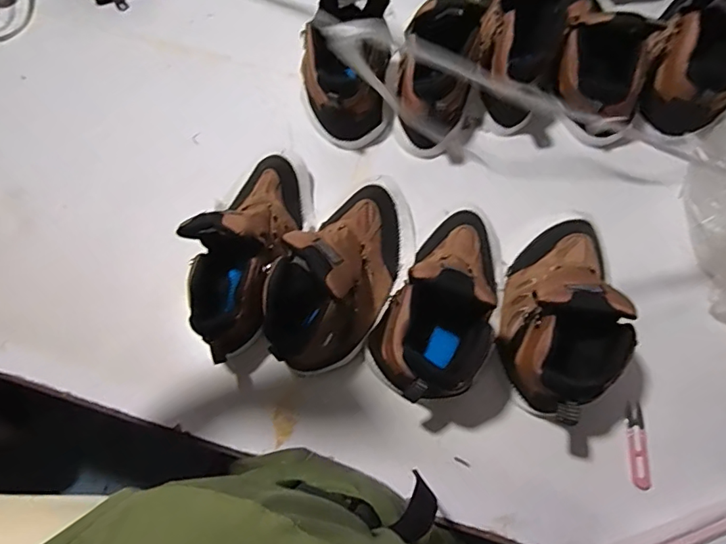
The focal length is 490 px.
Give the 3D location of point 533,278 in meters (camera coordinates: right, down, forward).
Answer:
(0.223, 0.009, 0.666)

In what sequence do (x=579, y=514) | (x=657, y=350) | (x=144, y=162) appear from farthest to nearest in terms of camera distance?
(x=144, y=162)
(x=657, y=350)
(x=579, y=514)

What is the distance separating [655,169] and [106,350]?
839 millimetres

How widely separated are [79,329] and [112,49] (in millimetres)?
493

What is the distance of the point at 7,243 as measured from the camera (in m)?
0.729

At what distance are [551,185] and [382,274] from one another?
0.300m

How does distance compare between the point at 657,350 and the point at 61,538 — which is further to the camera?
the point at 657,350

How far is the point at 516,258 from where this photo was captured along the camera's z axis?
716mm

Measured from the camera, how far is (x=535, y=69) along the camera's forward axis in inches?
26.65

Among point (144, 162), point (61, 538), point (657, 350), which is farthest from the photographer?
point (144, 162)

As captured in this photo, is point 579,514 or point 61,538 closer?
point 61,538

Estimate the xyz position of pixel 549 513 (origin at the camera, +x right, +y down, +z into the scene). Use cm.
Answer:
(22.8, 29.8, 61.9)

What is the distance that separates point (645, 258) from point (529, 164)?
21.4cm

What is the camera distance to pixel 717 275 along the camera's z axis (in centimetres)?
66.6

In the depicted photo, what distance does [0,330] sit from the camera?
2.186 ft

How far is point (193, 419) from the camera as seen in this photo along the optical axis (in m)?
0.634

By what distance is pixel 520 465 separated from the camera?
635mm

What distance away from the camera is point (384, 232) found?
0.710m

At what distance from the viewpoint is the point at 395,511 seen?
0.435 metres

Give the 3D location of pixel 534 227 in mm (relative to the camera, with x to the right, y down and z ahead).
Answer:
(247, -65, 734)

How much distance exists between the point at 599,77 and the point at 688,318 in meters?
0.356

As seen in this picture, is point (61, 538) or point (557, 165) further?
point (557, 165)

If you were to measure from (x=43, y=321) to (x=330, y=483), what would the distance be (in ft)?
1.632
